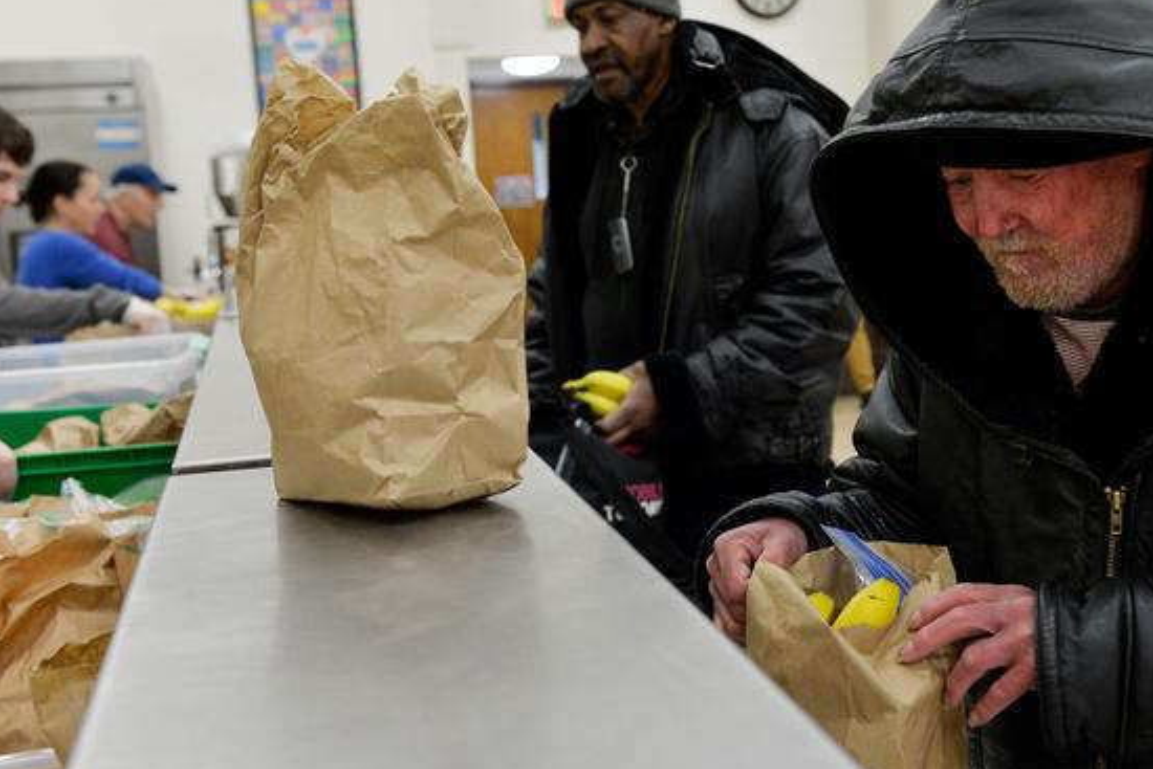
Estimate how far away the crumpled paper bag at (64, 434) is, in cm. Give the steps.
Opposite edges: (17, 448), (100, 438)
Actual size: about 12.5 cm
Size in pixels = sqrt((100 - 17)^2 + (448 - 438)^2) = 84 px
Focal length: about 1240 px
Depth = focal length * actual size / size in pixels = 1240 * 12.5 / 84 = 184.5 cm
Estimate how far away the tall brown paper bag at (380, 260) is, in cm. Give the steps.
Opposite edges: (406, 74), (403, 511)
Actual size: about 32.0 cm
Size in pixels = sqrt((406 - 403)^2 + (511 - 74)^2) = 437 px
Depth = focal length * actual size / size in pixels = 1240 * 32.0 / 437 = 90.8 cm
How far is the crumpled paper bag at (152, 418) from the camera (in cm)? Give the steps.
Opposite edges: (99, 428), (189, 413)
Actual size: about 13.1 cm
Size in pixels = sqrt((189 - 99)^2 + (428 - 413)^2) = 91 px
Depth = focal length * actual size / size in pixels = 1240 * 13.1 / 91 = 178.5 cm
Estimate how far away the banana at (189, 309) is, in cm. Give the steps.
Opposite edges: (155, 305), (222, 303)
Actual size: about 22.4 cm
Size in pixels = sqrt((222 - 155)^2 + (305 - 303)^2) = 67 px
Depth = focal length * actual size / size in pixels = 1240 * 22.4 / 67 = 414.6 cm
